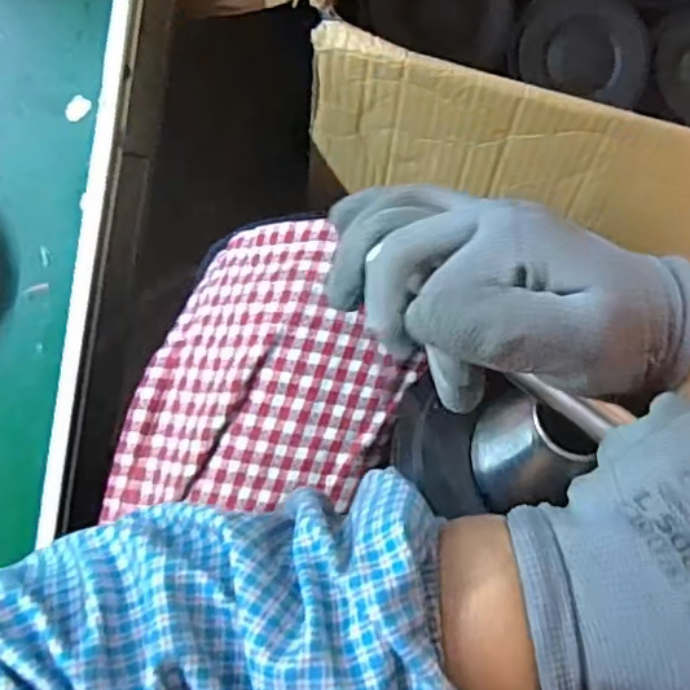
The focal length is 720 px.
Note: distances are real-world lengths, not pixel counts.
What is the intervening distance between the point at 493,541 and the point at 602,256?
0.347 feet

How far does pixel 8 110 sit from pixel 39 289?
10.2 cm

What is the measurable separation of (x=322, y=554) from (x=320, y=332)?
136 mm

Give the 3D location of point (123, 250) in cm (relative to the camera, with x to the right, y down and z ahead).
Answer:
(-16.1, -7.8, 59.7)

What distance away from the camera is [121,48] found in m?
0.427

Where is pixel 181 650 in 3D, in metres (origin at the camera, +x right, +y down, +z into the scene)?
(-0.044, 0.088, 0.237)

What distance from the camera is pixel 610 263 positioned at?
9.64 inches

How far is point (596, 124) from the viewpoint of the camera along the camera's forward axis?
438mm

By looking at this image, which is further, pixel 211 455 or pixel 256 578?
pixel 211 455

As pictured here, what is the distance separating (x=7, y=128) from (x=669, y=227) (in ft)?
1.414

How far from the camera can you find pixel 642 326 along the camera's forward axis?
24.3 centimetres

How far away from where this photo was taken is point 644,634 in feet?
0.712

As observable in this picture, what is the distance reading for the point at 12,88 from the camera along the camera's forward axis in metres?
0.437

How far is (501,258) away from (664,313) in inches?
2.62

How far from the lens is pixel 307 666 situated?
0.728 feet

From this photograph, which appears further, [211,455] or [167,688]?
[211,455]

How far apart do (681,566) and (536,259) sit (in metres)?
0.107

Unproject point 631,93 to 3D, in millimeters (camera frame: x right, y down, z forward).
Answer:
(250, -218, 568)

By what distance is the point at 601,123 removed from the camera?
1.431 ft

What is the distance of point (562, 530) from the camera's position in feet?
0.784
